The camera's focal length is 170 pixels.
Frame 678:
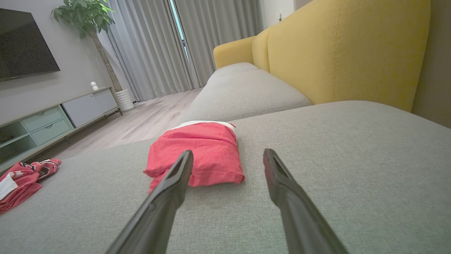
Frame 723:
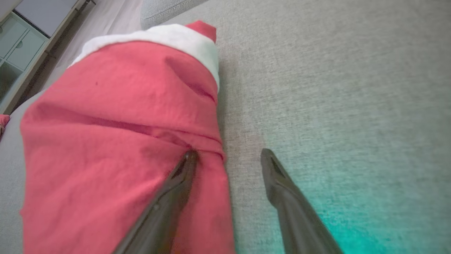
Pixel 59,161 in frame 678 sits 0.52 m from the camera.
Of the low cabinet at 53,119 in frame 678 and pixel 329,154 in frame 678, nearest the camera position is pixel 329,154 in frame 678.
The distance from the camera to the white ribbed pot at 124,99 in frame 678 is 3.19 m.
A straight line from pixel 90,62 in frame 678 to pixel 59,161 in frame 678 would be 3.35 m long.
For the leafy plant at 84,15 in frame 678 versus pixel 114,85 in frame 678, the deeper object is pixel 114,85 in frame 678.
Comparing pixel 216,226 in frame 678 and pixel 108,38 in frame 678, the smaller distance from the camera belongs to pixel 216,226 in frame 678.
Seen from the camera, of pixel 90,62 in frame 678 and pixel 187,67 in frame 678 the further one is pixel 187,67 in frame 678.
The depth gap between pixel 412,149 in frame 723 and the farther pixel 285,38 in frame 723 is 0.06 m.
